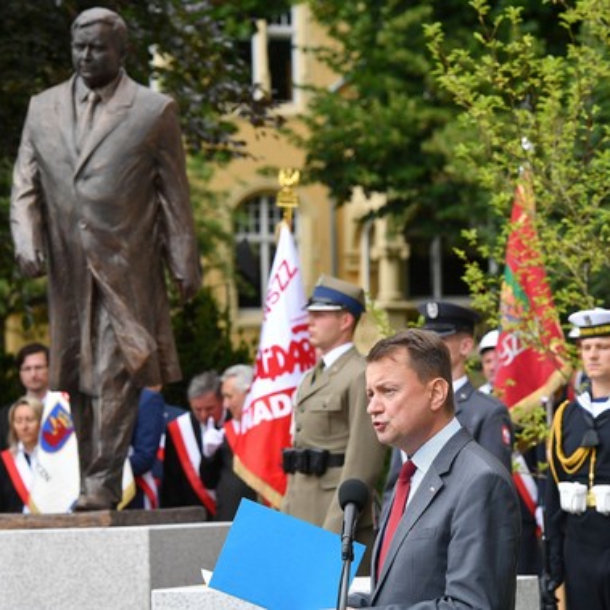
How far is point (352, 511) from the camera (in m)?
5.895
